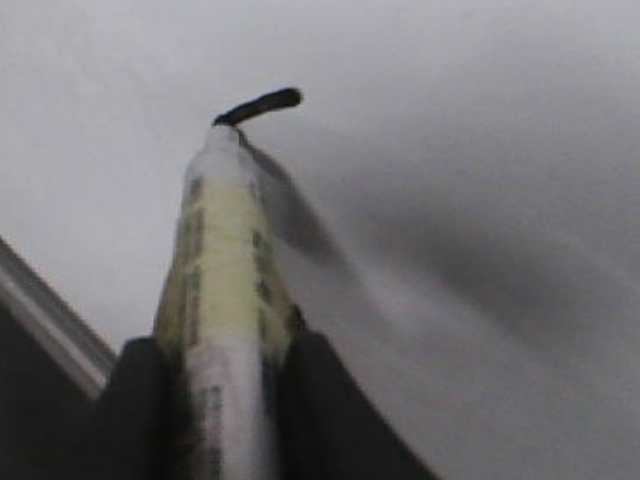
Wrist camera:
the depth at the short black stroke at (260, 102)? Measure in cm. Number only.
16.7
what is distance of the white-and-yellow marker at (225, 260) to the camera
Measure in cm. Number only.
12.3
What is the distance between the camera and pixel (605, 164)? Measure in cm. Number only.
13.3
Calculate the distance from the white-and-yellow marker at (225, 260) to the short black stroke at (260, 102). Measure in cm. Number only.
5.3
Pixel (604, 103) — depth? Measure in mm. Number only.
129
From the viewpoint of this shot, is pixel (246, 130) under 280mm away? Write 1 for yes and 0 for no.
1
